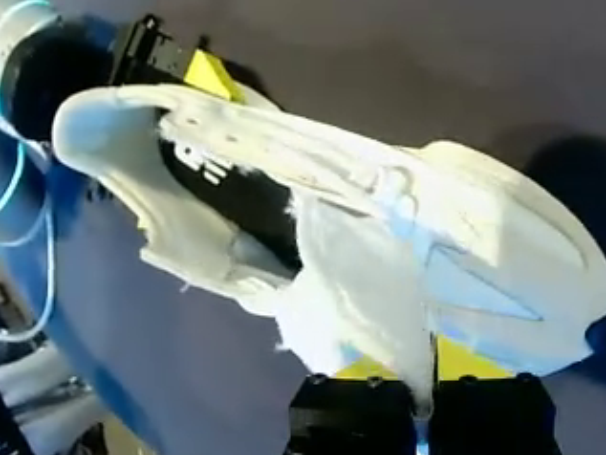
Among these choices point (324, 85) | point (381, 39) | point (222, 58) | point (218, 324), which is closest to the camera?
point (381, 39)

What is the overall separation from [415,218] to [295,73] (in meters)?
0.158

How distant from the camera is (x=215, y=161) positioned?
0.232 metres

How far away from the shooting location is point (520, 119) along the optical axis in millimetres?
175

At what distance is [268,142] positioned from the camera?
0.555 ft

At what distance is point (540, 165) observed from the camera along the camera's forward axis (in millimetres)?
173

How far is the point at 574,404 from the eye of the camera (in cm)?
17.2

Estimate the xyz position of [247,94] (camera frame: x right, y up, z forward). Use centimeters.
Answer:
(-3.8, 8.0, 24.1)

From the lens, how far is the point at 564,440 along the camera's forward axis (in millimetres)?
176

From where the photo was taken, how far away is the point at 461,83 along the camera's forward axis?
0.622 feet

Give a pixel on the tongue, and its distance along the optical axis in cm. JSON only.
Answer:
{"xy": [362, 274], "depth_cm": 12.6}

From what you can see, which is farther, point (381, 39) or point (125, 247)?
point (125, 247)

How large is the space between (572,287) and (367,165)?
0.288ft

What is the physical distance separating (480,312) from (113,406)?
1.605 ft

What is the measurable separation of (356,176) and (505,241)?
0.054 m

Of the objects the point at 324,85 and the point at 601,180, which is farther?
the point at 324,85

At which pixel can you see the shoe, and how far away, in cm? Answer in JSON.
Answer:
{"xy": [513, 245], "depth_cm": 11.8}

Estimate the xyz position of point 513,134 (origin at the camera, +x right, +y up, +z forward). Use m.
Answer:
(0.105, 0.047, 0.178)

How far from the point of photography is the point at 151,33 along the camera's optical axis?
9.23 inches
